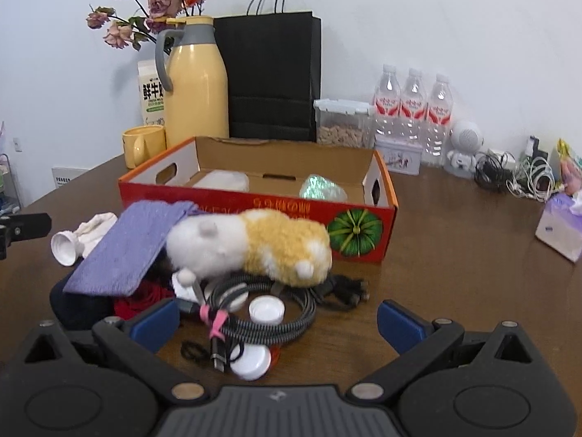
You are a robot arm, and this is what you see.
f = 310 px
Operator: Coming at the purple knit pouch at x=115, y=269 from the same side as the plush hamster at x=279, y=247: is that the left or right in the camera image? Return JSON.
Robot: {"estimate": "right"}
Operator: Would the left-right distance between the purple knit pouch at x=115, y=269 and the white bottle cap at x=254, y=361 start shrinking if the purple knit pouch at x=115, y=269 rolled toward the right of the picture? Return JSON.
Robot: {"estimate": "yes"}
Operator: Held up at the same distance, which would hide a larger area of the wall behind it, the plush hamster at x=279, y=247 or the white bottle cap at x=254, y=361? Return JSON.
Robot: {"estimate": "the plush hamster"}
